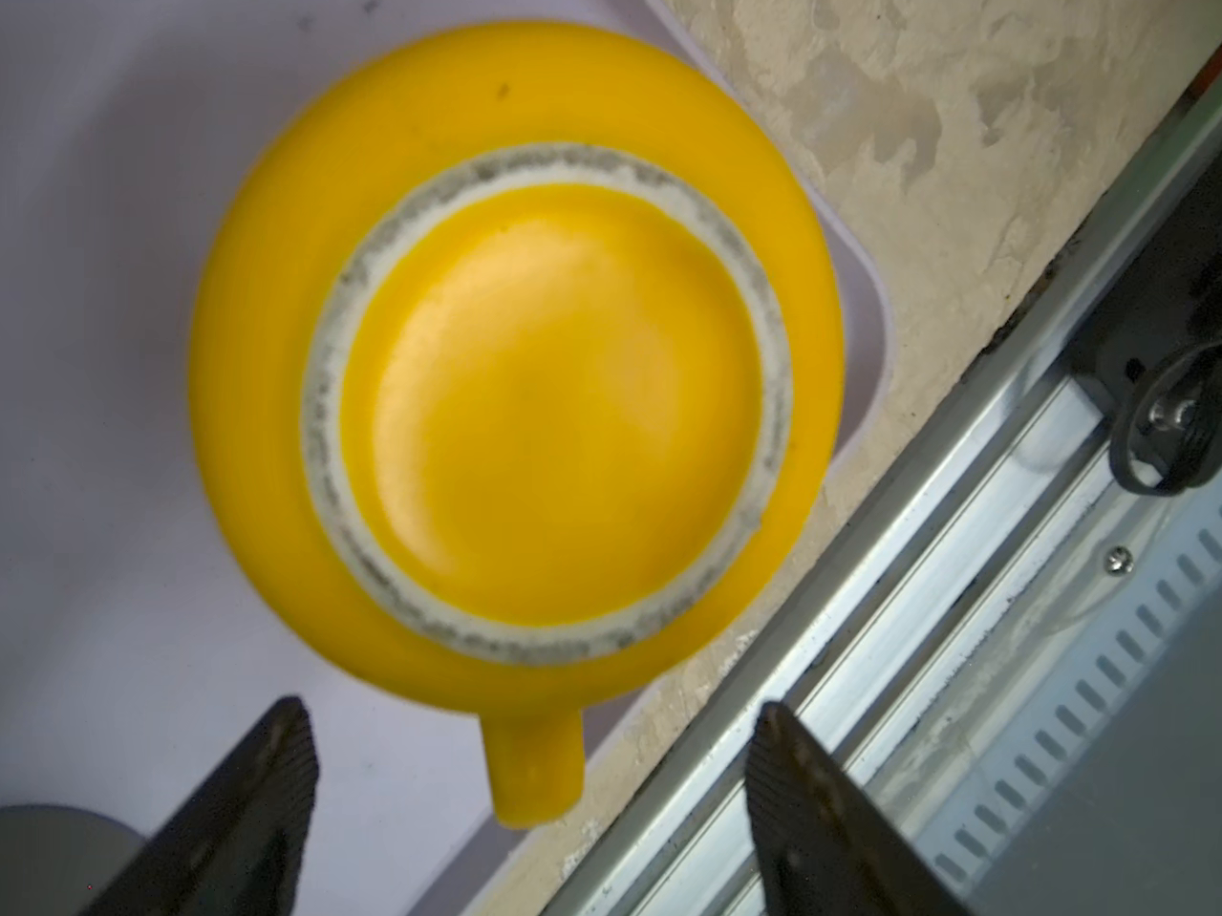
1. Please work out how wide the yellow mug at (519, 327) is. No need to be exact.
To fit around the yellow mug at (519, 327), the fingers should spread 70mm.
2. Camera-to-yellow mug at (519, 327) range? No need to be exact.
Seen from the camera, the yellow mug at (519, 327) lies at a depth of 64mm.
